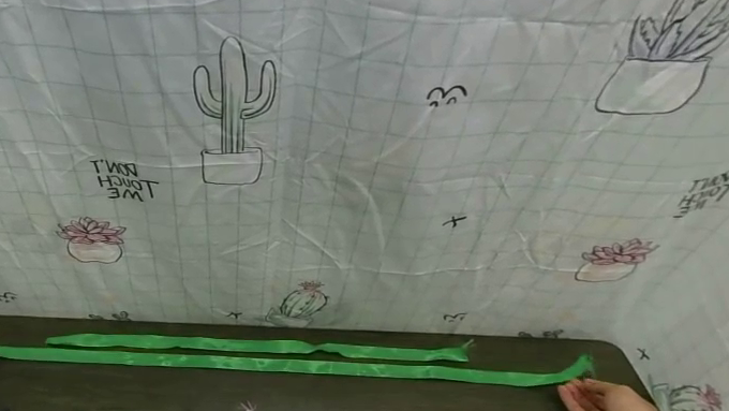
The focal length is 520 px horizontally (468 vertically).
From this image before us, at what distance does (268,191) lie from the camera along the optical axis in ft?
1.75

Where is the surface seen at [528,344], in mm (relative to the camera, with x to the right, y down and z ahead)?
(219, 216, 785)

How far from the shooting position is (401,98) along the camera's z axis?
1.503 ft

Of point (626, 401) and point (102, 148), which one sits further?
point (626, 401)

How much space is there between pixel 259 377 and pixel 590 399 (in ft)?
1.34

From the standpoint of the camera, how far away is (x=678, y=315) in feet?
2.36

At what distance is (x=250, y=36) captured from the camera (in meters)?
0.41

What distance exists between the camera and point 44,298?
1.987ft

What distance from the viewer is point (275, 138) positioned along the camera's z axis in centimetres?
48.9

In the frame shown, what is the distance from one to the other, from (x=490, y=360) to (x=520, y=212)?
260 millimetres

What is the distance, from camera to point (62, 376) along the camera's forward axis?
1.884 ft

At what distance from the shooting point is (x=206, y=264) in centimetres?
59.0

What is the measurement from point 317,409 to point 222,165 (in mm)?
365

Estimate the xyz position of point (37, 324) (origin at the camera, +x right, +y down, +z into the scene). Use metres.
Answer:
(-0.445, 0.181, 0.623)

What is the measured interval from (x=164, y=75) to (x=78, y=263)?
1.009 feet

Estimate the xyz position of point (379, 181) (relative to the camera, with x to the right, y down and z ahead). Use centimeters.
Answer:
(1.2, -2.6, 52.6)

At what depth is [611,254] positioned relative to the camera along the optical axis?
66.2cm

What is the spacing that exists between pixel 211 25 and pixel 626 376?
722 millimetres

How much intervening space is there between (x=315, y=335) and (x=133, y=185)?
365 mm
